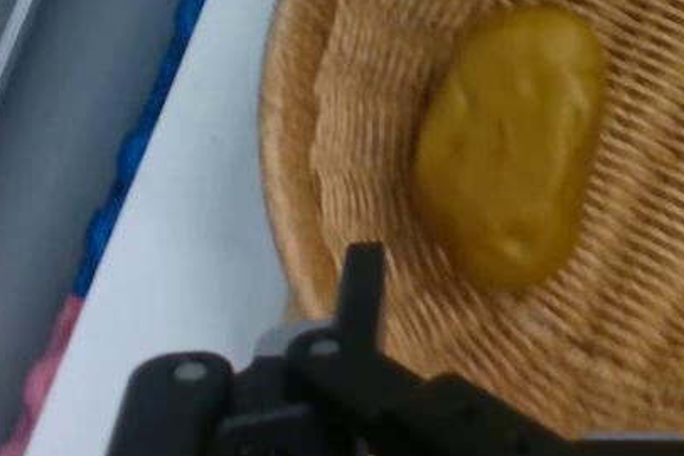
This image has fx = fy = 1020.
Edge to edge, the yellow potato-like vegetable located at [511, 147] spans 5.5cm.
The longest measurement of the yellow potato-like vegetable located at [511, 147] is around 9.3cm.
